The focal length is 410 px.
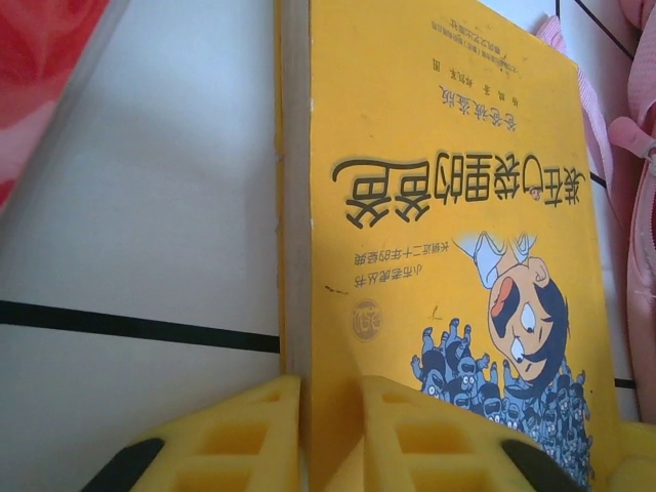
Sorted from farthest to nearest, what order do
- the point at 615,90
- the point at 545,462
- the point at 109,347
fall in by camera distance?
the point at 615,90, the point at 109,347, the point at 545,462

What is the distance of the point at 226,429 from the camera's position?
0.072 m

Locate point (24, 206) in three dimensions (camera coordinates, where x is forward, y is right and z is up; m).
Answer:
(0.074, -0.056, 0.008)

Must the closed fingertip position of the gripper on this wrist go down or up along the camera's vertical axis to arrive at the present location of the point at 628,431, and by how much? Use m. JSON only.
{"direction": "down", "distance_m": 0.040}

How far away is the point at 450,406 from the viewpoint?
0.076 meters

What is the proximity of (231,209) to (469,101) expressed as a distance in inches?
3.20

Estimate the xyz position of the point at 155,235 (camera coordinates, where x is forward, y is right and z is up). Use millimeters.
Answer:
(86, -37, 3)

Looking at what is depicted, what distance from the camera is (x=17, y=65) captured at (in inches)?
2.64

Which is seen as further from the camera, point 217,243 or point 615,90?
point 615,90

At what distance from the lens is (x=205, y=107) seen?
0.315ft

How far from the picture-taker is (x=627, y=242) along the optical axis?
0.212 m

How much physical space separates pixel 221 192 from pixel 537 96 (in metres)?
0.125

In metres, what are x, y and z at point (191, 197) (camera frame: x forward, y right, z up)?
(0.092, -0.031, 0.012)

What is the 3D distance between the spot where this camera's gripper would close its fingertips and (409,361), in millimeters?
22

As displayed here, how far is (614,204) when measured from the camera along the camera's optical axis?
20.7 cm

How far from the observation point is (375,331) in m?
0.096

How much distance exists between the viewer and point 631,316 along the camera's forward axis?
0.642 ft

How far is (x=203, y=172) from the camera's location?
0.094m

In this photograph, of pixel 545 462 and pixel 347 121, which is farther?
pixel 347 121

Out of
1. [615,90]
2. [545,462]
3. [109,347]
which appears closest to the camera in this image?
[545,462]

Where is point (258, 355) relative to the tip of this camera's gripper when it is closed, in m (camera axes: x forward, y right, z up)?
(0.002, -0.017, 0.009)

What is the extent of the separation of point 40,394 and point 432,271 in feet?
0.296

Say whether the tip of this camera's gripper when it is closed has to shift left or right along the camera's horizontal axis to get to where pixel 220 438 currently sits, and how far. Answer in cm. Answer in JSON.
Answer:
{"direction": "left", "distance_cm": 2.0}

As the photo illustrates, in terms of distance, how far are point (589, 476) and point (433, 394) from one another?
0.086 meters

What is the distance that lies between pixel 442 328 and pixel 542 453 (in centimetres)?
4.9

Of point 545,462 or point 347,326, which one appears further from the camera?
point 347,326

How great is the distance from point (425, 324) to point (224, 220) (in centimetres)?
5.7
